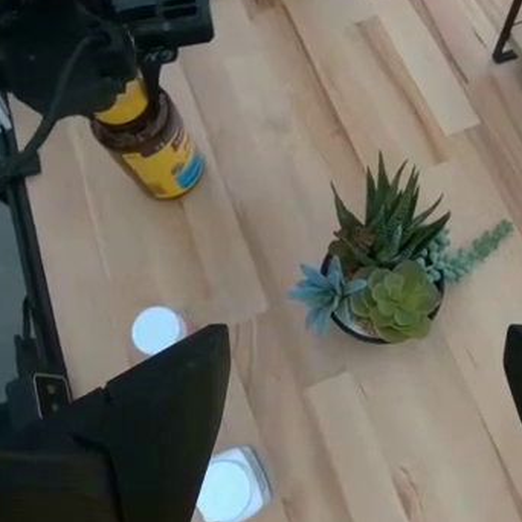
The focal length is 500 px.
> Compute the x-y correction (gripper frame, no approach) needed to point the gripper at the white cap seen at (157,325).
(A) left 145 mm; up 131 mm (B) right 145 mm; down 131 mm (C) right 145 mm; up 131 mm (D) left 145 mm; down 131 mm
D
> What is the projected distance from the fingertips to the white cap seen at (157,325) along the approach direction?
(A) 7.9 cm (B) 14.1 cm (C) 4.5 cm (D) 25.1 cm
D
